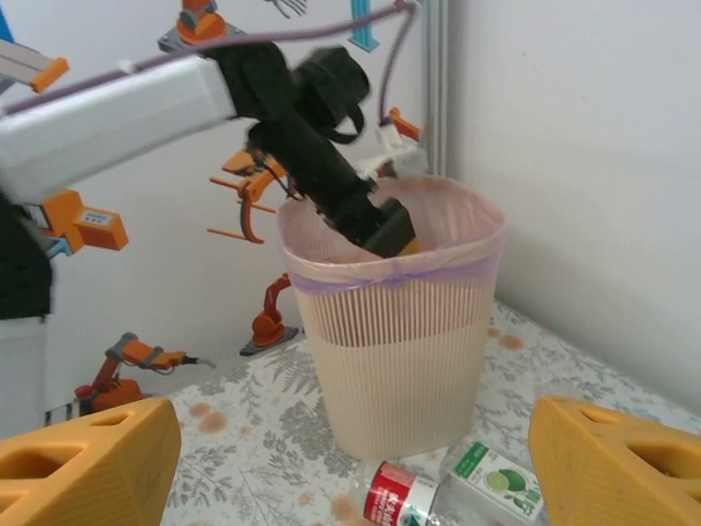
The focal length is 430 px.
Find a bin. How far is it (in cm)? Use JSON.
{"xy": [394, 351], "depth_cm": 46.2}
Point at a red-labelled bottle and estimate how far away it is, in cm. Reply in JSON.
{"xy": [399, 498], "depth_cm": 44.0}
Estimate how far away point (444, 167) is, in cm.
89.6
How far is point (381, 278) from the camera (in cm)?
41.4
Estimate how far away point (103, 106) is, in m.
0.317
